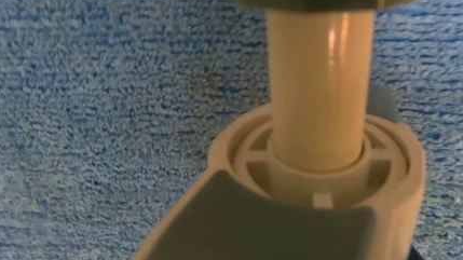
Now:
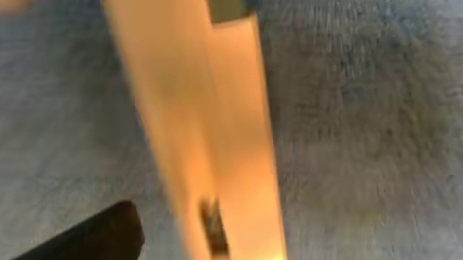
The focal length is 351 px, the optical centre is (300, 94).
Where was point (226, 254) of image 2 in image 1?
out of view
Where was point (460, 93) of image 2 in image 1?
out of view
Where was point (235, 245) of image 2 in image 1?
out of view
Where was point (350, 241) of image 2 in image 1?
out of view
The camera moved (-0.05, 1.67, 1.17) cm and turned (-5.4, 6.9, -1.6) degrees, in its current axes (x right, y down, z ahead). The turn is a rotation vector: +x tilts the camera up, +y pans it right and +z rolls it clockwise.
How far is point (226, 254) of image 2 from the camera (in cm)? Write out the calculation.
Same point in image 1: out of view, so can't triangulate
Estimated depth ≈ 11.7 cm
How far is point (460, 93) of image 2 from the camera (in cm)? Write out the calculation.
Same point in image 1: out of view, so can't triangulate
Estimated depth ≈ 10.8 cm
